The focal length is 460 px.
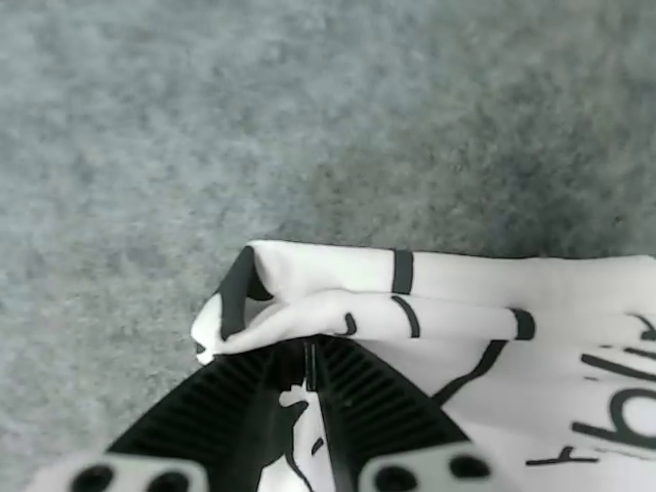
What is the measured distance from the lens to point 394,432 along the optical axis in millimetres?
85

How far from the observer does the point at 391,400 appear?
0.094 meters

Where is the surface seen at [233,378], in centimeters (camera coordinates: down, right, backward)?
(3.0, -1.8, -10.0)

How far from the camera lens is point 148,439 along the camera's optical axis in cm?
8.4

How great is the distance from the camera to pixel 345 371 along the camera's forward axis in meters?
0.103

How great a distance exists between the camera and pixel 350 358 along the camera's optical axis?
107 mm

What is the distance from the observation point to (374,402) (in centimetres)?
9.3

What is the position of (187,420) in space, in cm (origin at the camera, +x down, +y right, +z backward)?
(3.4, -2.5, -8.9)

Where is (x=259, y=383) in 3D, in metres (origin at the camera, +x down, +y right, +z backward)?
(0.031, -0.012, -0.100)

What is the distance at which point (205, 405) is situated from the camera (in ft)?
0.304

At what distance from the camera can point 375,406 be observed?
0.092 metres

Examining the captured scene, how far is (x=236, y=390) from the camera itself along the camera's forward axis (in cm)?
9.7
